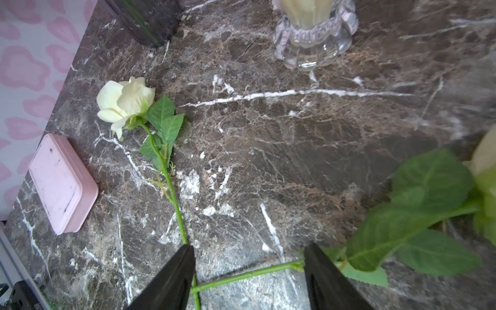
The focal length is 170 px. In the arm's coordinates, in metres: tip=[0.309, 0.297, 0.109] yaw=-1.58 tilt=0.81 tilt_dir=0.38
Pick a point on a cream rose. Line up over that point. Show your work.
Cream rose: pixel (124, 99)
Spot straight below the gripper: (281, 232)
Error right in the picture ≈ -0.202 m
Error up in the picture ≈ 0.158 m
Picture right, in the arm's axes = (cos(yaw), sin(yaw)) = (cos(-1.58), sin(-1.58)) = (-0.009, -1.000)
Picture up, in the arm's axes = (-sin(yaw), cos(yaw)) = (1.000, -0.009)
Move = error right * picture right + error up * picture up = -0.202 * (-0.009, -1.000) + 0.158 * (1.000, -0.009) = (0.160, 0.201) m
New position = tip + move = (0.309, 0.297) + (0.160, 0.201) = (0.469, 0.498) m
Length of the move = sqrt(0.160^2 + 0.201^2) = 0.257 m
Lined up before the move (within 0.02 m)? 0.257 >= 0.02, so no
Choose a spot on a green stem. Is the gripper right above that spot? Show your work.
Green stem: pixel (293, 265)
Spot straight below the gripper: (281, 232)
Error right in the picture ≈ 0.009 m
Error up in the picture ≈ -0.028 m
Picture right, in the arm's axes = (cos(yaw), sin(yaw)) = (cos(-1.58), sin(-1.58)) = (-0.009, -1.000)
Picture up, in the arm's axes = (-sin(yaw), cos(yaw)) = (1.000, -0.009)
Move = error right * picture right + error up * picture up = 0.009 * (-0.009, -1.000) + (-0.028) * (1.000, -0.009) = (-0.028, -0.009) m
New position = tip + move = (0.309, 0.297) + (-0.028, -0.009) = (0.281, 0.288) m
Length of the move = sqrt((-0.028)^2 + (-0.009)^2) = 0.029 m
Lined up (within 0.02 m)? 0.029 >= 0.02, so no
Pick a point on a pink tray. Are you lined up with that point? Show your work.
Pink tray: pixel (66, 185)
Spot straight below the gripper: (281, 232)
Error right in the picture ≈ -0.351 m
Error up in the picture ≈ 0.054 m
Picture right, in the arm's axes = (cos(yaw), sin(yaw)) = (cos(-1.58), sin(-1.58)) = (-0.009, -1.000)
Picture up, in the arm's axes = (-sin(yaw), cos(yaw)) = (1.000, -0.009)
Move = error right * picture right + error up * picture up = -0.351 * (-0.009, -1.000) + 0.054 * (1.000, -0.009) = (0.057, 0.351) m
New position = tip + move = (0.309, 0.297) + (0.057, 0.351) = (0.366, 0.648) m
Length of the move = sqrt(0.057^2 + 0.351^2) = 0.356 m
Lined up (within 0.02 m)? 0.356 >= 0.02, so no
